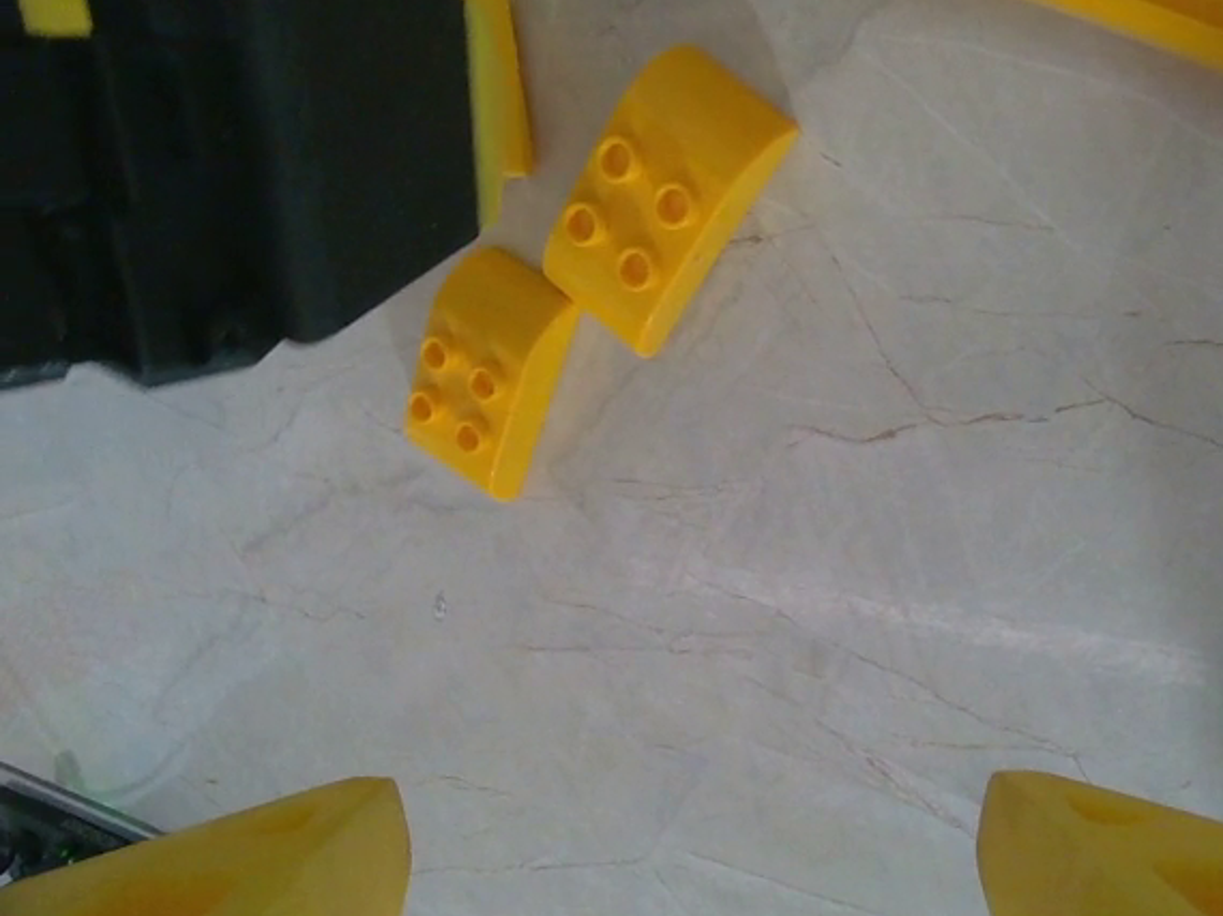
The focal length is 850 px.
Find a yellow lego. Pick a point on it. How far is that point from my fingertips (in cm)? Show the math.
Where the fingertips would meet: at (690, 818), depth ≈ 9.3 cm
Yellow lego: at (689, 153), depth ≈ 17.3 cm
Forward = object depth - fingertip depth = 17.3 - 9.3 = 8.0 cm
Right of the fingertips ≈ 0.1 cm
Down from the fingertips ≈ -10.7 cm
Straight-line distance = √(forward² + right² + down²) = √(8.0² + 0.1² + (-10.7)²) = 13.4 cm
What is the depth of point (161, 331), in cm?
11.4
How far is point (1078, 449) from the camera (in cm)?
17.7
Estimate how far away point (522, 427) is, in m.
0.224
